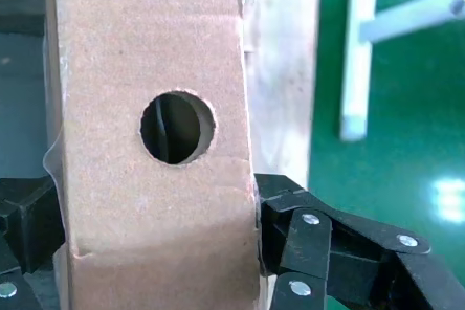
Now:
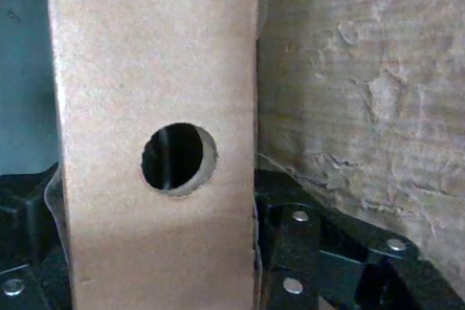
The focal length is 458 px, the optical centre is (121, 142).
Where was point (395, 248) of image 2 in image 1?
on the gripper
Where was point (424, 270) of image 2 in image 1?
on the gripper
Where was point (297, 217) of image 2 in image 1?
on the gripper
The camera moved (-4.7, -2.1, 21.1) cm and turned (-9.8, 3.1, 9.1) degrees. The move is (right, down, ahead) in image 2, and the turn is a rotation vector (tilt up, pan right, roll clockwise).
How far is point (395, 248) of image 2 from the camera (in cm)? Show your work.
In image 1: it moves with the camera, so can't triangulate
Estimated depth: about 10.4 cm
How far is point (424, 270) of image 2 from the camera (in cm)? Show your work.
In image 1: it moves with the camera, so can't triangulate
Estimated depth: about 9.7 cm
